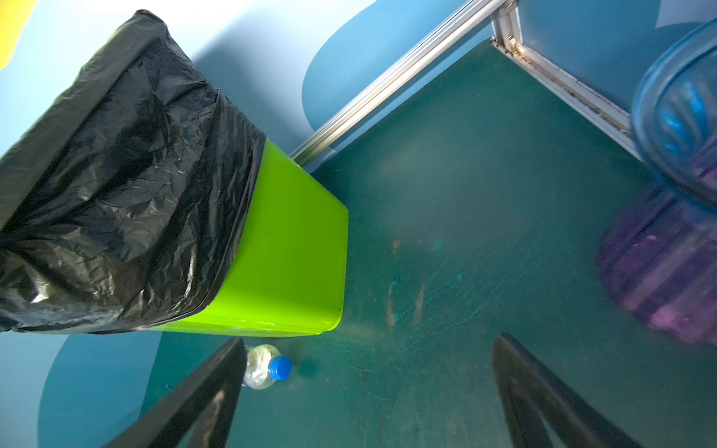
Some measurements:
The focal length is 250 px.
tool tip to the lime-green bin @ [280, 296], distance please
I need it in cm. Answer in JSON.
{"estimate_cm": 25.2}
